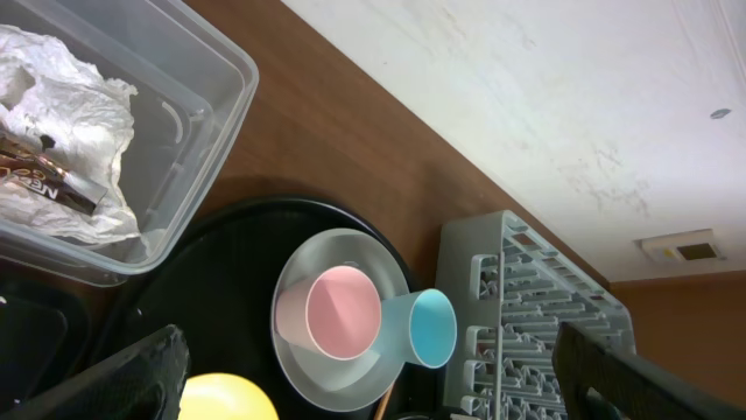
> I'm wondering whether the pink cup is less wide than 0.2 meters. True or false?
true
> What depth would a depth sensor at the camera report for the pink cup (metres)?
around 0.332 meters
